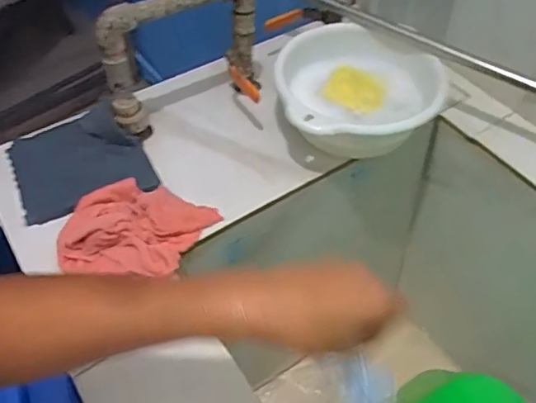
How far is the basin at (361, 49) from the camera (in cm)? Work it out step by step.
Endpoints: (275, 87), (448, 87)
True size ≈ 21.7 cm
Apparent size = 448 − 275 = 173 px
Focal length ≈ 530 px
Depth = focal length × true size ÷ apparent size = 530 × 21.7 ÷ 173 = 66.5 cm
